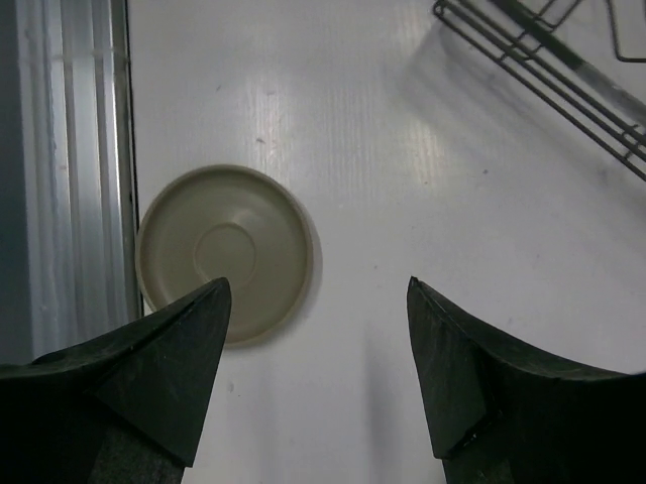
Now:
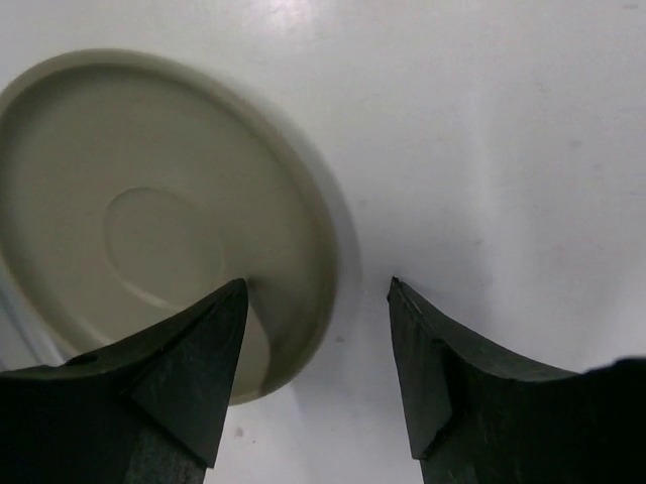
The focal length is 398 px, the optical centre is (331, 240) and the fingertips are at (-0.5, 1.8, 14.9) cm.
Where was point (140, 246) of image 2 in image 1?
[214, 252]
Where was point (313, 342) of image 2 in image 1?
[289, 315]
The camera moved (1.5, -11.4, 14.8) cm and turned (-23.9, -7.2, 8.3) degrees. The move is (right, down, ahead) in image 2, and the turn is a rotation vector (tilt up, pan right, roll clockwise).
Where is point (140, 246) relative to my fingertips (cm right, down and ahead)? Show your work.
Match in image 1: (214, 252)
Lens distortion: small
Without the rotation = (214, 252) rotated by (23.9, 7.2, -8.3) degrees = (252, 95)
Parallax in y = 95 - 246 = -151 px
Pixels from centre = 95 - 240 = -145 px
Depth = (focal length * move down - pixels from centre * move ahead) / parallax = (398 * (-11.4) - (-145) * 14.8) / (-151) = (-4537.2 - (-2146)) / (-151) = -2391.2 / (-151) = 15.8 cm
Right of the camera = (x - centre x) * depth / focal length = (140 - 331) * 15.8 / 398 = -7.6 cm
Down from the camera = (y - centre y) * depth / focal length = (246 - 240) * 15.8 / 398 = 0.2 cm
Offset = (right, down, depth) - fingertips = (-7.6, 0.2, 15.8) - (-0.5, 1.8, 14.9) = (-7.1, -1.6, 0.9) cm
If I closed now, would that point be between the fingertips? no
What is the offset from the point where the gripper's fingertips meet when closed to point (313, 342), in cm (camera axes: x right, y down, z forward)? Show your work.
Match in image 1: (289, 315)
Lens distortion: small
Without the rotation = (289, 315) rotated by (23.9, 7.2, -8.3) degrees = (339, 149)
Parallax in y = 149 - 342 = -193 px
Pixels from centre = 149 - 240 = -91 px
Depth = (focal length * move down - pixels from centre * move ahead) / parallax = (398 * (-11.4) - (-91) * 14.8) / (-193) = (-4537.2 - (-1346.8)) / (-193) = -3190.4 / (-193) = 16.5 cm
Right of the camera = (x - centre x) * depth / focal length = (313 - 331) * 16.5 / 398 = -0.7 cm
Down from the camera = (y - centre y) * depth / focal length = (342 - 240) * 16.5 / 398 = 4.2 cm
Offset = (right, down, depth) - fingertips = (-0.7, 4.2, 16.5) - (-0.5, 1.8, 14.9) = (-0.2, 2.4, 1.6) cm
If I closed now, would that point be between the fingertips? no
